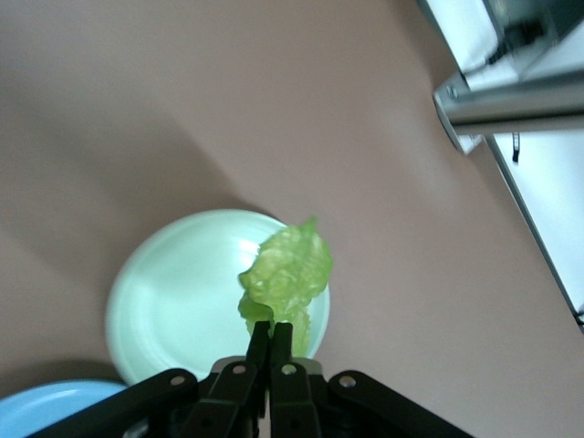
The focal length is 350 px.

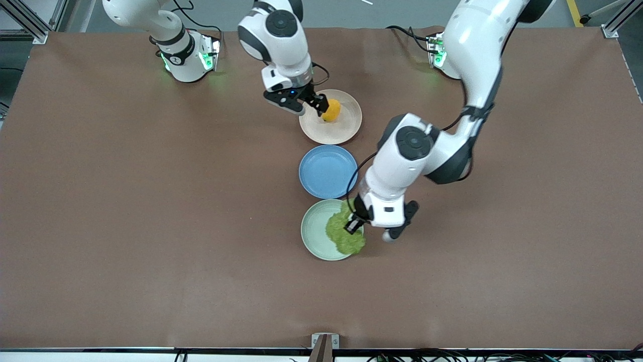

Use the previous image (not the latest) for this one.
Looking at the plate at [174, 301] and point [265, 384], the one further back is the plate at [174, 301].
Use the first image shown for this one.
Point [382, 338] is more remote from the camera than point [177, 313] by 9.6 cm.
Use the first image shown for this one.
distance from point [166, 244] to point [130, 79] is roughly 13.7 cm
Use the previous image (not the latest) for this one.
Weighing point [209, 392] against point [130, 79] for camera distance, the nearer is point [209, 392].
